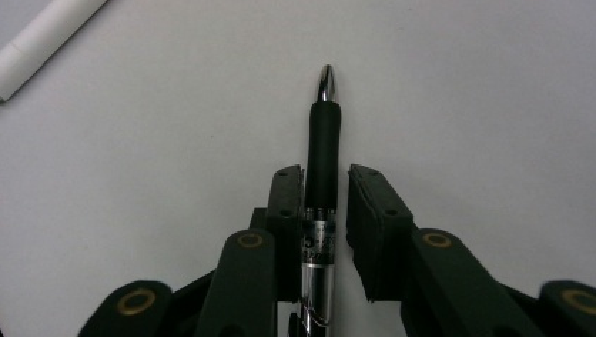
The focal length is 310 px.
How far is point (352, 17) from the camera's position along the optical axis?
12.7cm

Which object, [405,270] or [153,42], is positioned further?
[153,42]

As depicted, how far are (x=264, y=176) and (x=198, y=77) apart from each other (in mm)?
51

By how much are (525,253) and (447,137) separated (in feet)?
0.15

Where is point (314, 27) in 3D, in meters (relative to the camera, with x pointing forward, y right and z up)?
(0.128, 0.007, 0.058)

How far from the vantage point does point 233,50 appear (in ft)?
0.43

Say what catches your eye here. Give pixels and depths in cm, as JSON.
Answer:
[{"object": "black pen", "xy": [322, 142], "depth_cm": 10.9}]

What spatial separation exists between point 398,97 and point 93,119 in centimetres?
12.6

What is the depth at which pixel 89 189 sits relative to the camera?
0.13 meters

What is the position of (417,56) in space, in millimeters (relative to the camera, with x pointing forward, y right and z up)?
(121, 47, 44)

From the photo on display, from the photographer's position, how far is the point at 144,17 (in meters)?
0.14

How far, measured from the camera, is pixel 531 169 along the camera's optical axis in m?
0.11

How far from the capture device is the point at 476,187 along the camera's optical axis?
4.31 inches

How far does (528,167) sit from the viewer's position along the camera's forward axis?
10.9 centimetres

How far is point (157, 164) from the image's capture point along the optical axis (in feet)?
0.41

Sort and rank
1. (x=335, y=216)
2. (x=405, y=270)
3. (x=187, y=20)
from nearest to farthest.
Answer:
(x=405, y=270), (x=335, y=216), (x=187, y=20)

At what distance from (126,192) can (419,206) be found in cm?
11.3

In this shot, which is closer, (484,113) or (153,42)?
(484,113)
